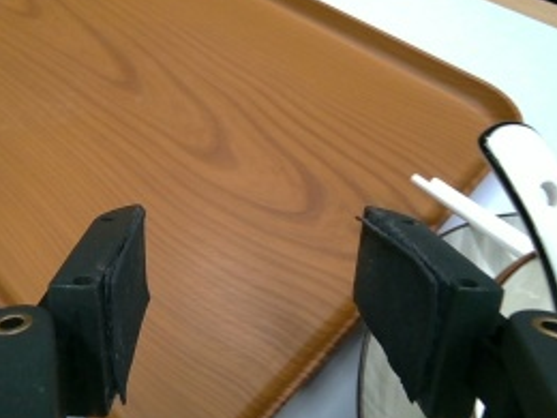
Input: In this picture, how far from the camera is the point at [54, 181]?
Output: 7.8 in.
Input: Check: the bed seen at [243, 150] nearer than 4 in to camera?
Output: Bed not visible.
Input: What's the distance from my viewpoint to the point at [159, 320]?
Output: 6.5 in.
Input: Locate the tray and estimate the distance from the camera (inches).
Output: [133, 106], 9.4 in
